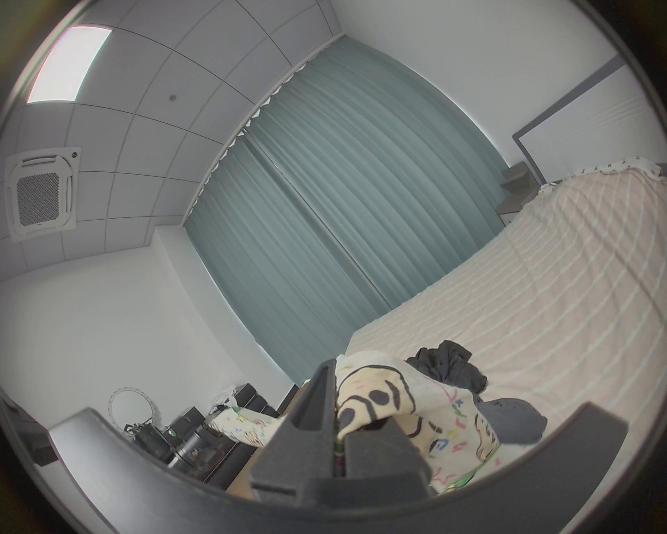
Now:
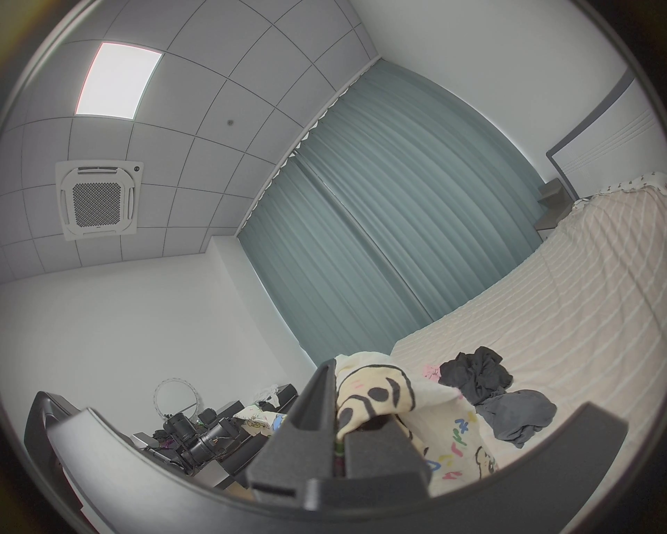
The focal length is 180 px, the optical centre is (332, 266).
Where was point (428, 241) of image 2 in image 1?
[384, 224]
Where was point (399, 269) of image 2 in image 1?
[353, 255]
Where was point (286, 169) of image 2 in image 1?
[234, 149]
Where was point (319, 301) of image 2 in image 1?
[271, 292]
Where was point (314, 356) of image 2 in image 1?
[273, 352]
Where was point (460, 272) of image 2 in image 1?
[418, 256]
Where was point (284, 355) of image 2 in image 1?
[239, 353]
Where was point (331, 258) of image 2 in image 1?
[281, 244]
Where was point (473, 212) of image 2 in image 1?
[432, 194]
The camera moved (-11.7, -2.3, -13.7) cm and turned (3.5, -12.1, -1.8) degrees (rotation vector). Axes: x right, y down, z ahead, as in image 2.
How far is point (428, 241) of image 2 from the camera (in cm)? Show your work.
In image 1: (384, 224)
Lens distortion: too large to triangulate
Depth by eye ~ 151.8 cm
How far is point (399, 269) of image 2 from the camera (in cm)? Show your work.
In image 1: (353, 255)
Lens distortion: small
With the camera's turn undone = (353, 255) rotated by (-3.5, 12.1, 1.8) degrees = (393, 267)
Parallax in x = 393 - 399 = -6 px, too small to triangulate
Depth by eye ~ 167.6 cm
